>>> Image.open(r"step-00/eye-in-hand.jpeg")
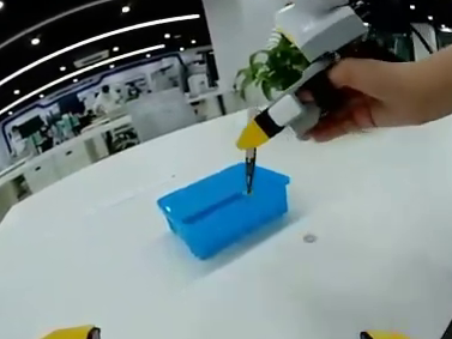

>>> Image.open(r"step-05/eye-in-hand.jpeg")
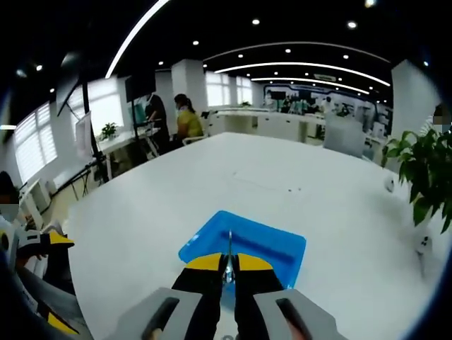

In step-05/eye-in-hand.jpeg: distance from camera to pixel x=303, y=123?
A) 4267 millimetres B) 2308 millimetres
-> B
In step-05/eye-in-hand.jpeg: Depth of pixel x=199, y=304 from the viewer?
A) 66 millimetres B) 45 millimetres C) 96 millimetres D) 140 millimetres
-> B
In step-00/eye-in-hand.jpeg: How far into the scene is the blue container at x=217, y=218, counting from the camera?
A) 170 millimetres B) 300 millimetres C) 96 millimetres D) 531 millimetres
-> B
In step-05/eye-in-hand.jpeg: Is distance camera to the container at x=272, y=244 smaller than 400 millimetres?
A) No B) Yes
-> B
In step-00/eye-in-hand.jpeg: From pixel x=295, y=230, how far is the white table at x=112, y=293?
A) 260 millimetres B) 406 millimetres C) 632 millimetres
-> A
